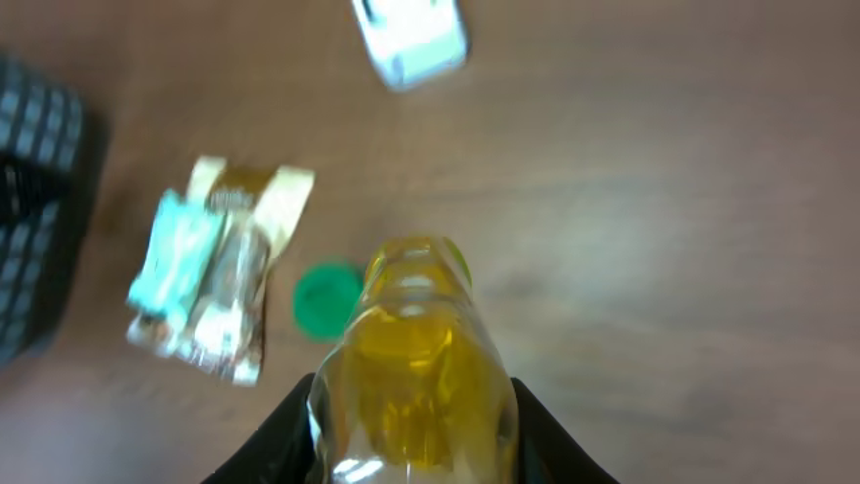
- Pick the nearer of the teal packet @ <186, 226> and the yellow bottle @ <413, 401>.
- The yellow bottle.
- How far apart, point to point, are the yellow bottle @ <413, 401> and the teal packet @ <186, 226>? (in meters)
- Around 0.466 meters.
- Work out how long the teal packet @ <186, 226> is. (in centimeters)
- Around 12.6 centimeters.
